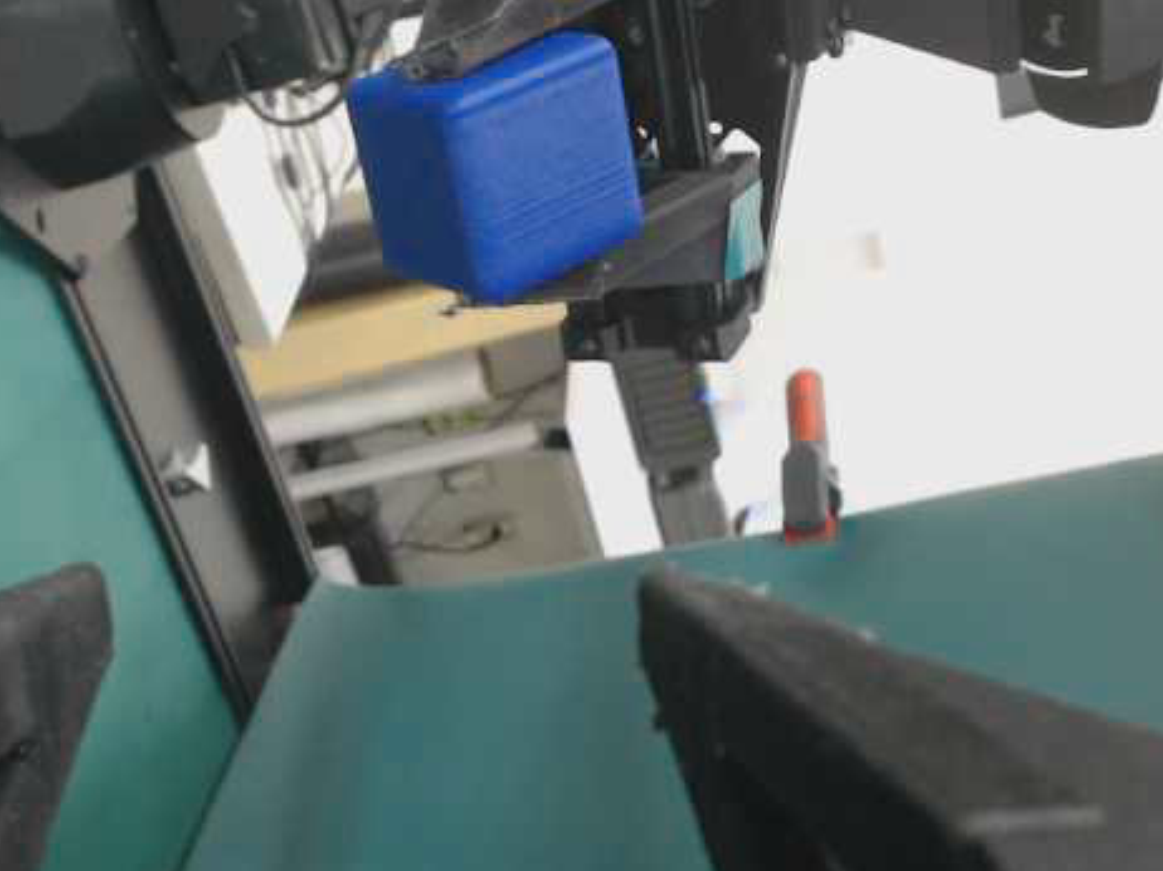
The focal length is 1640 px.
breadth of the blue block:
5.1cm
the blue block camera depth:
30.1cm
